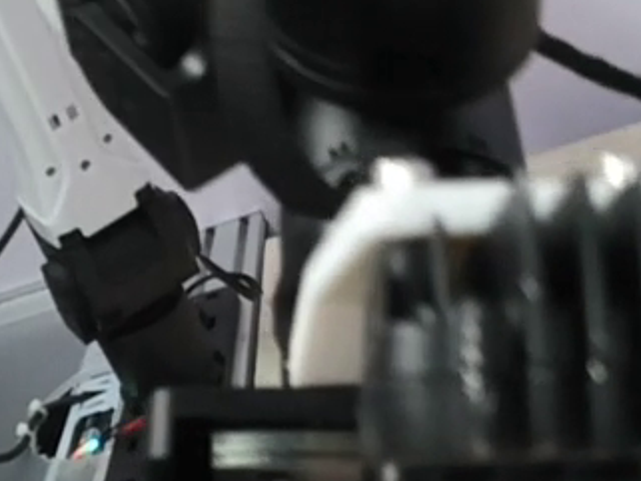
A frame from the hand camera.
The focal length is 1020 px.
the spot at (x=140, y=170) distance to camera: 21.1 inches.
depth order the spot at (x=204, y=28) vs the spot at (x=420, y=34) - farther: The spot at (x=204, y=28).
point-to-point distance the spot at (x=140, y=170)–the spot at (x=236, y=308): 7.3 inches.
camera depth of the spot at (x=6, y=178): 31.6 inches.
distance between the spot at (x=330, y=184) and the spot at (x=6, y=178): 25.8 inches.
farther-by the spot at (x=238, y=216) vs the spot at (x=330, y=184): 24.9 inches.
